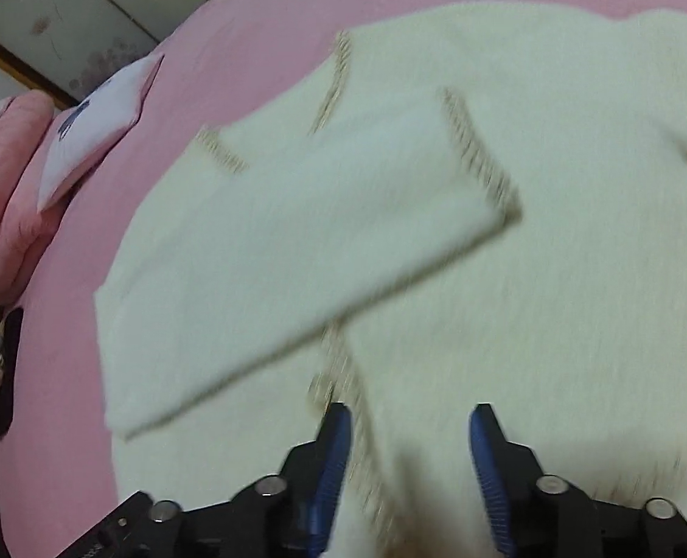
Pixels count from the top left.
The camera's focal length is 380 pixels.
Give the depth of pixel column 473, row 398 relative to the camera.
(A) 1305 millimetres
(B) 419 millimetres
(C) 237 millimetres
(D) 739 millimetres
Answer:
C
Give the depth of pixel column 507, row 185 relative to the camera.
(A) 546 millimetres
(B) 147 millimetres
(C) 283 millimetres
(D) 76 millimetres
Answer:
C
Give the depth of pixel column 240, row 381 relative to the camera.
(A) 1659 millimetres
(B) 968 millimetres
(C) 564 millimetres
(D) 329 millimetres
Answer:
D
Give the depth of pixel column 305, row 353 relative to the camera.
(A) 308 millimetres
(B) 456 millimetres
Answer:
A
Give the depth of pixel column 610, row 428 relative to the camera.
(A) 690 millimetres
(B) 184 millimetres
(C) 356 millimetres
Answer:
B
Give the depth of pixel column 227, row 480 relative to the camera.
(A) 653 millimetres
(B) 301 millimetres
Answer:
B
